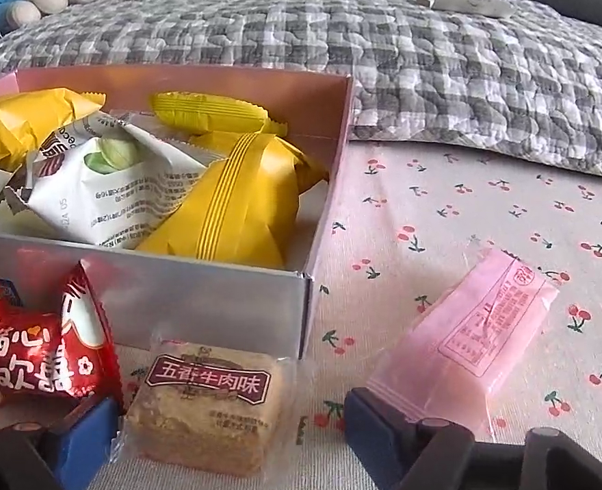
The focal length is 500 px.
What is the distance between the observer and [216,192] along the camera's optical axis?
18.8 cm

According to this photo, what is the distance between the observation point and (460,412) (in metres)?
0.139

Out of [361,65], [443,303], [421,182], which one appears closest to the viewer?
[443,303]

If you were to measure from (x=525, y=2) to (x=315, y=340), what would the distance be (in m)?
0.729

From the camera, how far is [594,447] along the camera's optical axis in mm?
148

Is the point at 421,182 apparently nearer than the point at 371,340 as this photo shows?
No

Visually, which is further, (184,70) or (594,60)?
(594,60)

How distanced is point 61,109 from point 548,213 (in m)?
0.302

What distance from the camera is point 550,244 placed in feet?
0.815

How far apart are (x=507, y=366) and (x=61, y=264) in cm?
14.8

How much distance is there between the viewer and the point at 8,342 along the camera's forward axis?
137 millimetres

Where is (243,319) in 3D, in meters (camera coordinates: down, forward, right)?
(0.023, 0.157, -0.018)

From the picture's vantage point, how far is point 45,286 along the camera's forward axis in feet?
0.532

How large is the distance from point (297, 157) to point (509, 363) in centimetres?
12.9

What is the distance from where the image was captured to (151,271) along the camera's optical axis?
0.151 m

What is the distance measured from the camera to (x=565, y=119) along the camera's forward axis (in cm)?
31.7

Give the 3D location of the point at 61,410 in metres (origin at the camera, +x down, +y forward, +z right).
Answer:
(0.054, 0.148, -0.078)
